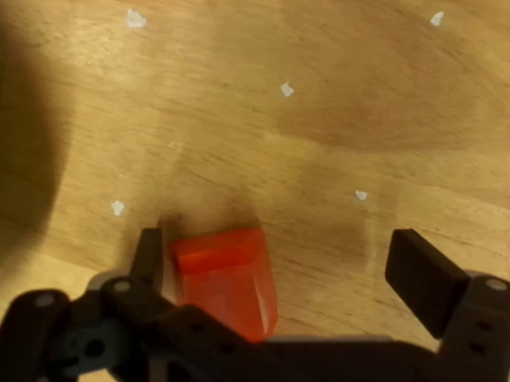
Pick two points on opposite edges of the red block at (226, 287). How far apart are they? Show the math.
Actual size ≈ 3.6 cm
Endpoints: (176, 296), (273, 280)
Size in the image = √((273 - 176)² + (296 - 280)²) = 98 px
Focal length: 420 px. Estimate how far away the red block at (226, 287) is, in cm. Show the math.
Depth = focal length × actual size / size in the image = 420 × 3.6 / 98 = 15.4 cm
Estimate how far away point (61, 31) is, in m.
0.160
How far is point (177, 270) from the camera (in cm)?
14.4
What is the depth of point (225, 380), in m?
0.075
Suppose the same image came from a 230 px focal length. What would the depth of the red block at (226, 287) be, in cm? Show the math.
Depth = focal length × actual size / size in the image = 230 × 3.6 / 98 = 8.4 cm
